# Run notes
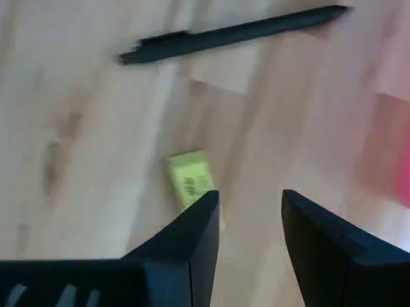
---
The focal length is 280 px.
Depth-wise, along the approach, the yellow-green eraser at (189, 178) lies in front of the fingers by 0.055 m.
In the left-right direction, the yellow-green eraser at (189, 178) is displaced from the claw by 0.034 m to the left.
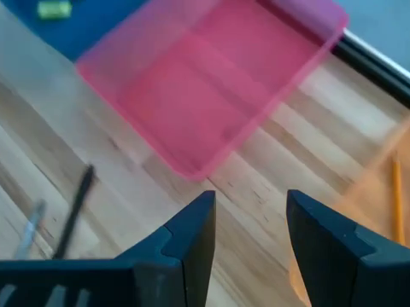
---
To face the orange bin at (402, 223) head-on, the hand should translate 0.179 m to the right and 0.120 m down.
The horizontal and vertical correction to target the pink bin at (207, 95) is 0.039 m to the left and 0.002 m up.
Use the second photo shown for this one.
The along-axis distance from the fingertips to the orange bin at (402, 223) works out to 0.160 m.
